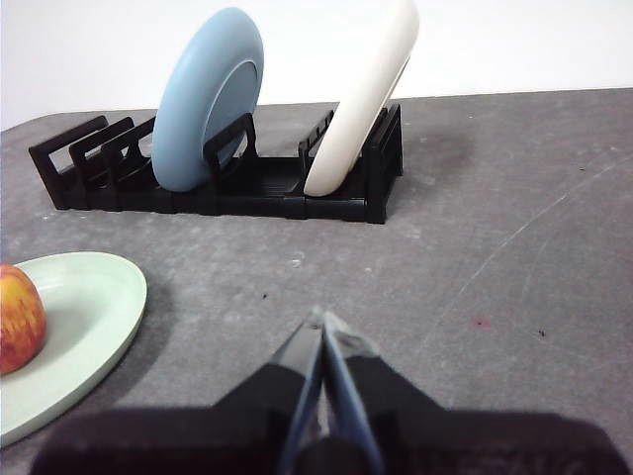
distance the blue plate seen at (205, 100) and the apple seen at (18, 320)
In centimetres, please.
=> About 22.7 cm.
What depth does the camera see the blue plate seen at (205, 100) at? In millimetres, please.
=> About 400 mm.
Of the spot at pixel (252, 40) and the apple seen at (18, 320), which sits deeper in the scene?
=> The spot at pixel (252, 40).
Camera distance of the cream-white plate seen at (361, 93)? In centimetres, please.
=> About 33.9 cm.
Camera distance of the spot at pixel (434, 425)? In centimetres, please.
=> About 5.6 cm.
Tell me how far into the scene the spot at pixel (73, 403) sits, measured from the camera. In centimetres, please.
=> About 28.1 cm.
